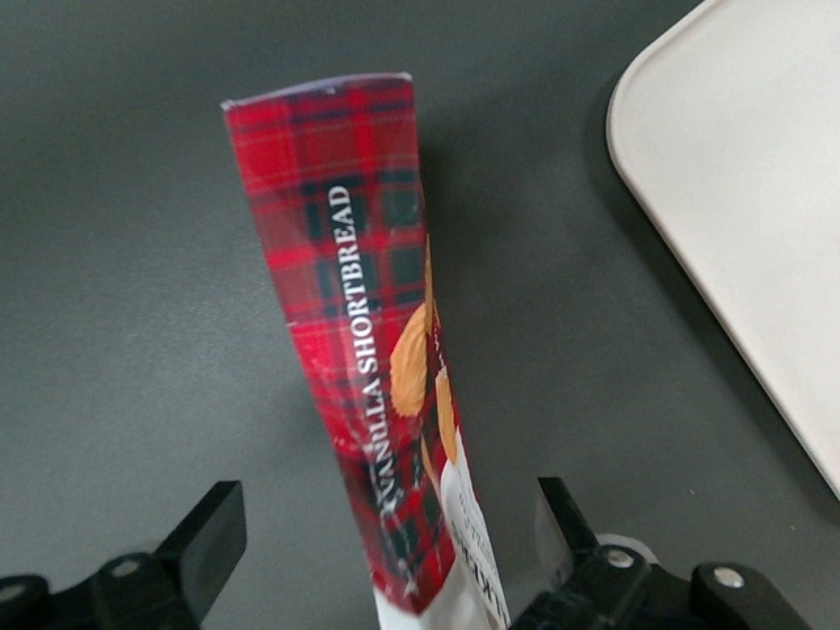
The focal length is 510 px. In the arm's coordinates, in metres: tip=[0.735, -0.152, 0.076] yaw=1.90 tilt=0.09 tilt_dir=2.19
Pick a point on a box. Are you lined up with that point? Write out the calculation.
Box: pixel (356, 330)
Going straight down, the gripper lands at: (386, 484)
Offset right in the picture ~ -0.007 m
Offset up in the picture ~ 0.058 m
Picture right, in the arm's axes = (cos(yaw), sin(yaw)) = (cos(1.90), sin(1.90)) = (-0.323, 0.946)
Picture up, in the arm's axes = (-sin(yaw), cos(yaw)) = (-0.946, -0.323)
Move = offset right * picture right + offset up * picture up = -0.007 * (-0.323, 0.946) + 0.058 * (-0.946, -0.323) = (-0.053, -0.025) m
New position = tip + move = (0.735, -0.152) + (-0.053, -0.025) = (0.682, -0.177) m
Length of the move = sqrt((-0.053)**2 + (-0.025)**2) = 0.059 m
Lined up (within 0.02 m)? 0.059 >= 0.02, so no
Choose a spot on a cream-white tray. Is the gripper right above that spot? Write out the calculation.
Cream-white tray: pixel (748, 172)
Going straight down, the gripper lands at: (386, 484)
Offset right in the picture ~ 0.159 m
Offset up in the picture ~ 0.107 m
Picture right, in the arm's axes = (cos(yaw), sin(yaw)) = (cos(1.90), sin(1.90)) = (-0.323, 0.946)
Picture up, in the arm's axes = (-sin(yaw), cos(yaw)) = (-0.946, -0.323)
Move = offset right * picture right + offset up * picture up = 0.159 * (-0.323, 0.946) + 0.107 * (-0.946, -0.323) = (-0.153, 0.116) m
New position = tip + move = (0.735, -0.152) + (-0.153, 0.116) = (0.582, -0.036) m
Length of the move = sqrt((-0.153)**2 + 0.116**2) = 0.192 m
Lined up (within 0.02 m)? 0.192 >= 0.02, so no
